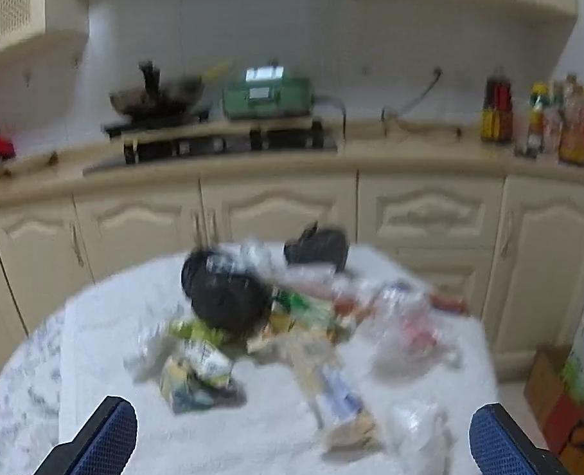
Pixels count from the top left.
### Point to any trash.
(290, 340)

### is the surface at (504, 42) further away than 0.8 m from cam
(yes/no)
Yes.

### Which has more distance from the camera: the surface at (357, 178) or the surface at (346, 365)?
The surface at (357, 178) sits farther back.

